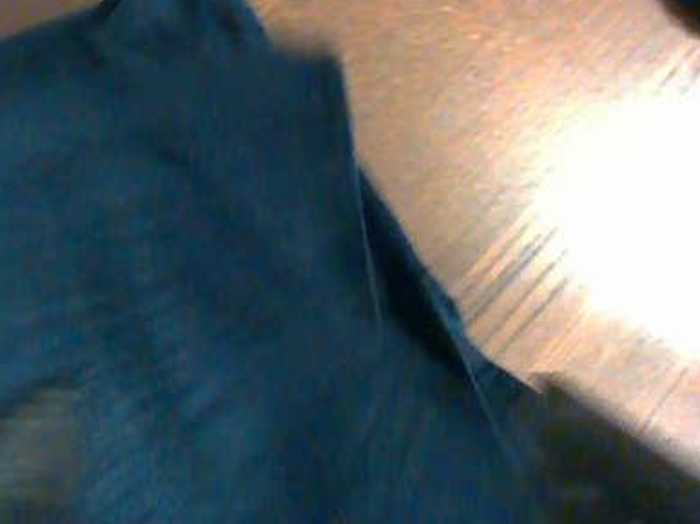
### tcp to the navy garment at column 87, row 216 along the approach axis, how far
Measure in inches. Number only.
5.9

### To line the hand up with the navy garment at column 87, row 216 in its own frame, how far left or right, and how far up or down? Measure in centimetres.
9.1 left, 4.5 down

